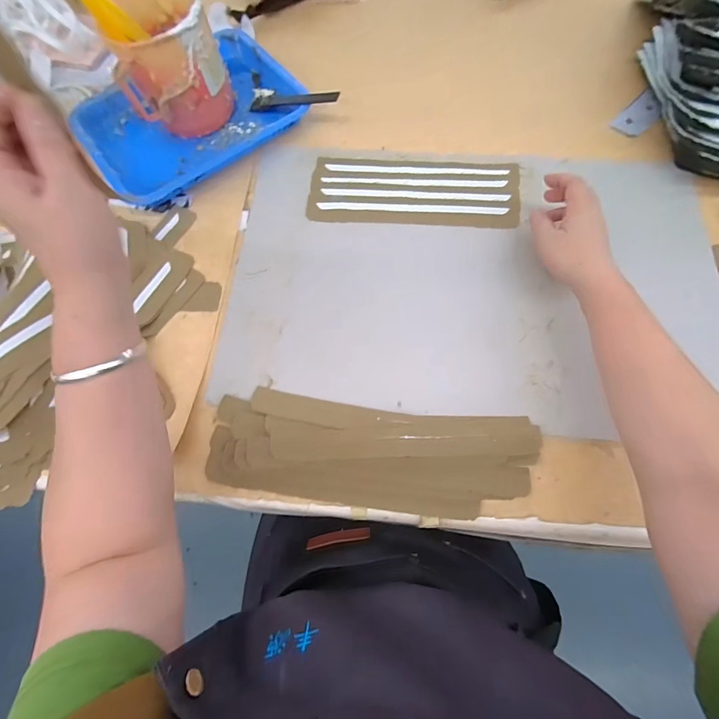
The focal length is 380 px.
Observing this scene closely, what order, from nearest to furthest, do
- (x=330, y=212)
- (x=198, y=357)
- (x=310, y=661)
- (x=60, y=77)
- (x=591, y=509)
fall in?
1. (x=310, y=661)
2. (x=591, y=509)
3. (x=198, y=357)
4. (x=330, y=212)
5. (x=60, y=77)

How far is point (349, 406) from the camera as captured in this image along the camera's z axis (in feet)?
1.271

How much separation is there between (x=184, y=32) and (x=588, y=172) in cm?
49.7

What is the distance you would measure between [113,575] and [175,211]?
1.362ft

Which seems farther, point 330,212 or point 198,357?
point 330,212

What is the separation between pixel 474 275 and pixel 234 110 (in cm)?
41.5

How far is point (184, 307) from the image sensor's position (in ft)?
1.429

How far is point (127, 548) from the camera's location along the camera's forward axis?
0.855 ft

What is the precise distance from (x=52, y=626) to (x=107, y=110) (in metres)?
0.613

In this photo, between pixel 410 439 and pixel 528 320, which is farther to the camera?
pixel 528 320

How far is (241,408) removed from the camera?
15.09 inches

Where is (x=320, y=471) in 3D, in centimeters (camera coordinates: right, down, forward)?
(-3.8, 10.7, 36.0)

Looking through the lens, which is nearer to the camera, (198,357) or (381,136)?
(198,357)

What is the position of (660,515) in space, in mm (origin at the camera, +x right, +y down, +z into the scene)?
(214, 111, 268)

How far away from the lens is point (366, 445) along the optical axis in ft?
1.196

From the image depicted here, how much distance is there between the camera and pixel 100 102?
1.708 feet

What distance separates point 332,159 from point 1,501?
0.532 metres

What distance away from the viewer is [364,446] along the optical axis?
0.364 m

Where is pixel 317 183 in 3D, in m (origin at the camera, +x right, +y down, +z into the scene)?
(-0.054, -0.228, 0.487)

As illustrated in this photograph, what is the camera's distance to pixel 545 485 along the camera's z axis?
35.8 centimetres

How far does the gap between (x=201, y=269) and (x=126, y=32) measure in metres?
0.281

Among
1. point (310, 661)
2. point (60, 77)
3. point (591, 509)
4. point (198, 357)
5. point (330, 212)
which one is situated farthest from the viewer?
point (60, 77)

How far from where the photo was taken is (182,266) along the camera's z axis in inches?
17.89
